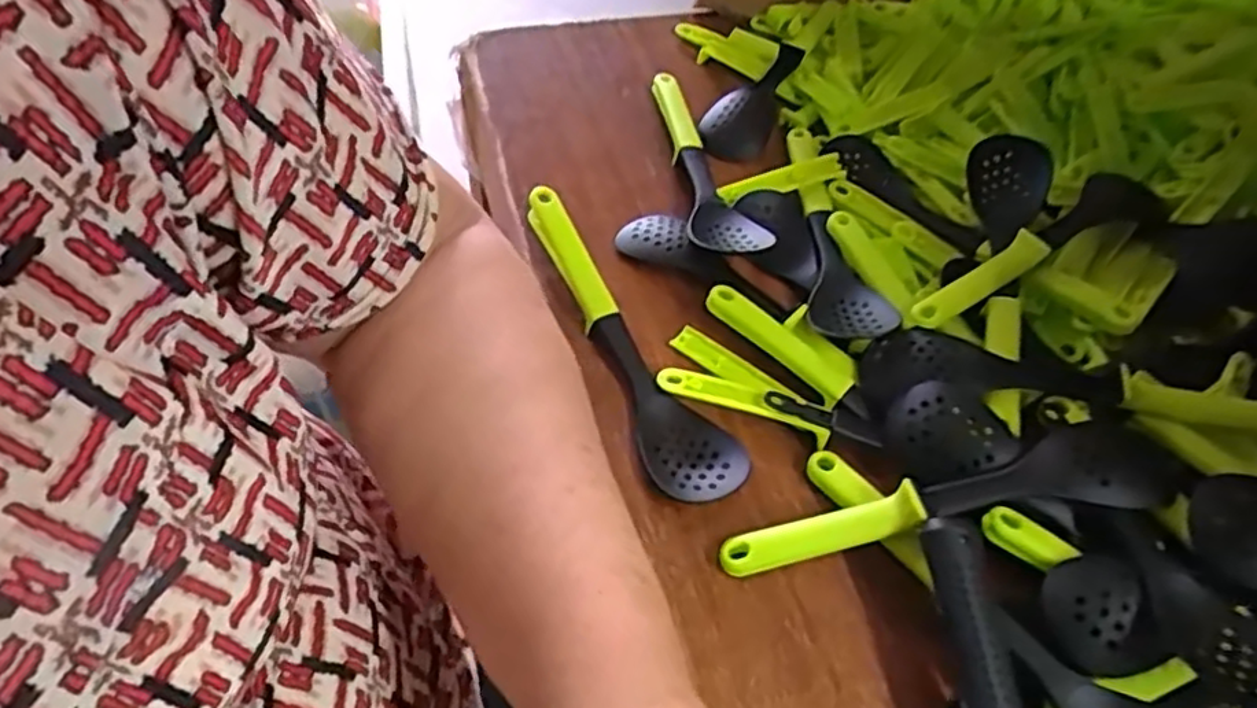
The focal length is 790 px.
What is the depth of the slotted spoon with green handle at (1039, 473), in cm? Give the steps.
Edge pixels: (724, 541), (1180, 464)
True span across the view ~ 17.8 cm
Apparent span = sqrt((1180 - 724)**2 + (541 - 464)**2) = 462 px
Distance = focal length * true span / apparent span = 790 * 17.8 / 462 = 30.4 cm
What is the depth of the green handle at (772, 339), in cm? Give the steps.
Edge pixels: (715, 286), (848, 392)
True span across the view ~ 7.7 cm
Apparent span = sqrt((848 - 715)**2 + (392 - 286)**2) = 170 px
Distance = focal length * true span / apparent span = 790 * 7.7 / 170 = 35.8 cm
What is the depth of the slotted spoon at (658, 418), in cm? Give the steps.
Edge pixels: (526, 196), (740, 488)
True span across the view ~ 16.3 cm
Apparent span = sqrt((740 - 526)**2 + (488 - 196)**2) = 362 px
Distance = focal length * true span / apparent span = 790 * 16.3 / 362 = 35.6 cm
